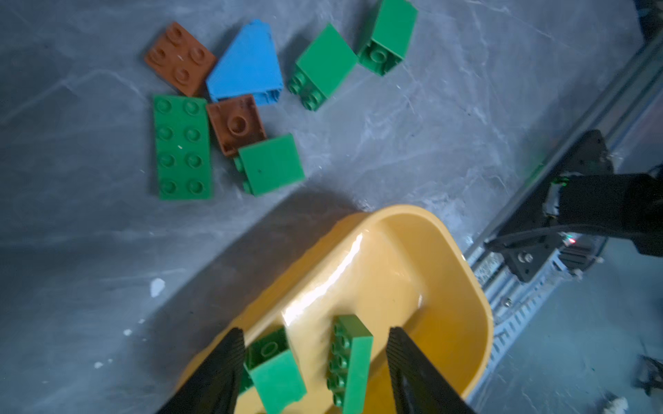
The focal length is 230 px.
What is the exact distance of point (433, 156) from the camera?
0.774 feet

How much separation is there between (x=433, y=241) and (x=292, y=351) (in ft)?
0.449

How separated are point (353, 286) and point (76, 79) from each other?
25.1 cm

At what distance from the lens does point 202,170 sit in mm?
158

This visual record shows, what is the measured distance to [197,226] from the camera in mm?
178

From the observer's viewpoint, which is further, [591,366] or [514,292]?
[591,366]

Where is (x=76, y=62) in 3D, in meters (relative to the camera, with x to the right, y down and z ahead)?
(-0.157, -0.089, 0.149)

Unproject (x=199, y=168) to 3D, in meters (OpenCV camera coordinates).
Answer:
(-0.081, -0.025, 0.158)

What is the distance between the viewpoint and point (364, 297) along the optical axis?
223 mm

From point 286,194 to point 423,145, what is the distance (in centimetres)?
14.6

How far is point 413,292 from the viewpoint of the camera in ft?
0.783

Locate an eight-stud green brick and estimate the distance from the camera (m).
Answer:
[183, 147], 0.154 m

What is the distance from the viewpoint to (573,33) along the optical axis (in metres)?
0.280

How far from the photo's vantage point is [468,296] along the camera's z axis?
187mm

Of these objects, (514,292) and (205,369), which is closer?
(205,369)

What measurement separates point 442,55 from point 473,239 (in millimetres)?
185

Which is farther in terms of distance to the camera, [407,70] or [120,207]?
[407,70]

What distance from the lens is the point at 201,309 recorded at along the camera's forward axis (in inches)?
7.25
